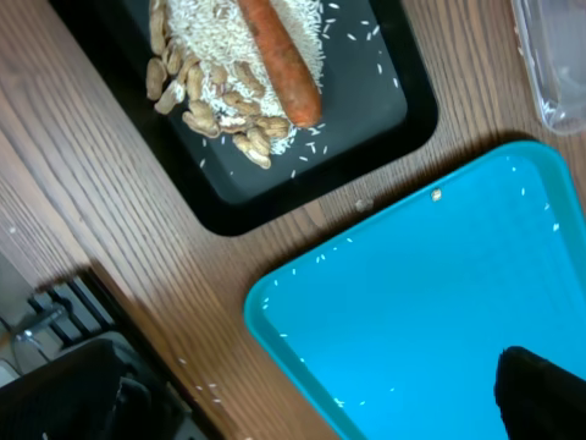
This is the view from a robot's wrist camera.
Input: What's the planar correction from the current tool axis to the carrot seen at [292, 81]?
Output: 1.0 cm left, 4.0 cm up
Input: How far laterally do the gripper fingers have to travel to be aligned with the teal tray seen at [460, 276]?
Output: 14.1 cm right
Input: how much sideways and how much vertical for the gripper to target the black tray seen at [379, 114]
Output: 5.4 cm right, 1.3 cm up
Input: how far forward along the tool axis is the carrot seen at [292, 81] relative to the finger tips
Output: about 20.2 cm
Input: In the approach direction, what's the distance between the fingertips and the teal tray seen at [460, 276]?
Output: about 23.7 cm
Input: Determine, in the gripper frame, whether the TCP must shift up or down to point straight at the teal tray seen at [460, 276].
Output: down
